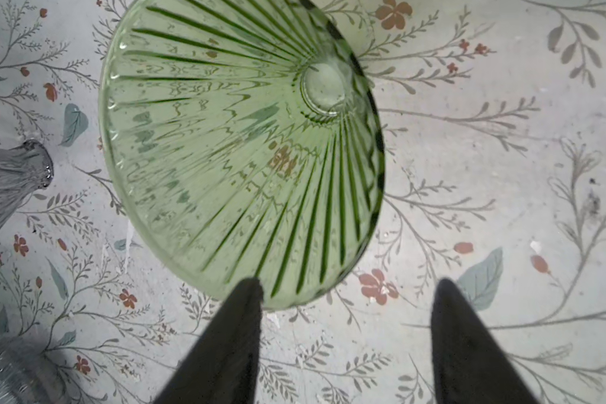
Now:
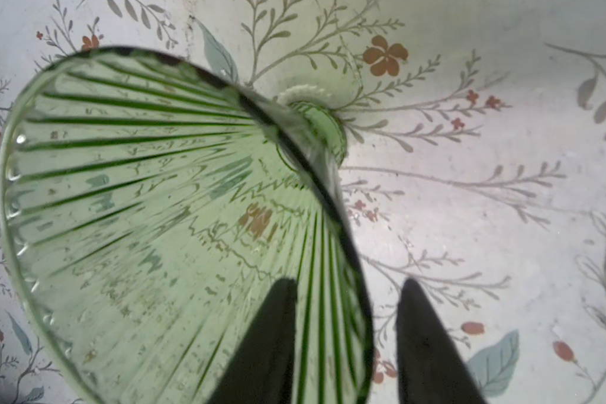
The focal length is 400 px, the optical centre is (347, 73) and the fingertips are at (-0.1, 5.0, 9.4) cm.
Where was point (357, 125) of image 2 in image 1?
[369, 72]
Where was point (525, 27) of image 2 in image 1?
out of view
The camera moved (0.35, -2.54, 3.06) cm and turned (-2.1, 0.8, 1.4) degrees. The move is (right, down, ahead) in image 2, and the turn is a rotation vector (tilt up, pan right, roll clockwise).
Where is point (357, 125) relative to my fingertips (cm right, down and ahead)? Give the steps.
In image 1: (369, 72)
Lens distortion: small
With the camera's turn undone = (369, 72) rotated by (2.1, -0.8, -1.4) degrees = (363, 57)
Disparity in y = 57 - 125 = -68 px
Pixels from centre = 57 - 73 = -16 px
Depth = (focal length · move down - pixels from centre · move ahead) / disparity = (400 · (-2.54) - (-16) · 3.06) / (-68) = (-1016 - (-48.96)) / (-68) = -967.04 / (-68) = 14.2 cm
Right of the camera ≈ 0.4 cm
Down from the camera ≈ 1.7 cm
Offset = (right, down, depth) - fingertips = (0.4, 1.7, 14.2) - (-0.1, 5.0, 9.4) = (0.5, -3.3, 4.8) cm
Would closing now pinch that exact spot? no
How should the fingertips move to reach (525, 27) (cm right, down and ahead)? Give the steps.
In image 1: out of view, so can't triangulate
Estimated depth ≈ 12.3 cm
Right of the camera = (x - centre x) · depth / focal length = (525 - 347) · 12.3 / 400 = 5.5 cm
Down from the camera = (y - centre y) · depth / focal length = (27 - 73) · 12.3 / 400 = -1.4 cm
Offset = (right, down, depth) - fingertips = (5.5, -1.4, 12.3) - (-0.1, 5.0, 9.4) = (5.6, -6.4, 2.9) cm
Would closing now pinch that exact spot? no
